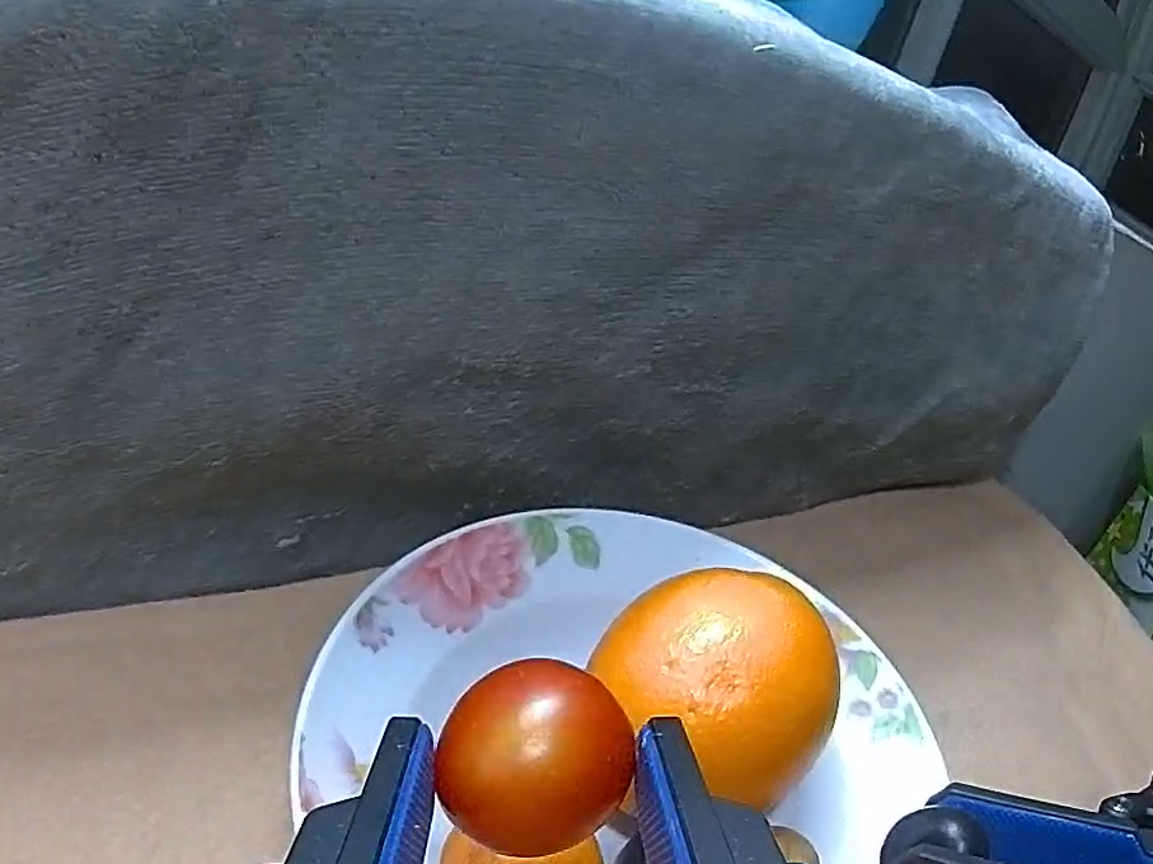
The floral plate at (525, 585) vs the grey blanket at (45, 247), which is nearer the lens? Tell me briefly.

The nearer one is the grey blanket.

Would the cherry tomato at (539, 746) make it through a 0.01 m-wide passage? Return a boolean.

False

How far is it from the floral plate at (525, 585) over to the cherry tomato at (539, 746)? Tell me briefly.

Approximately 0.122 m.

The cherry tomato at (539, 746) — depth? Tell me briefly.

It's about 0.114 m away.

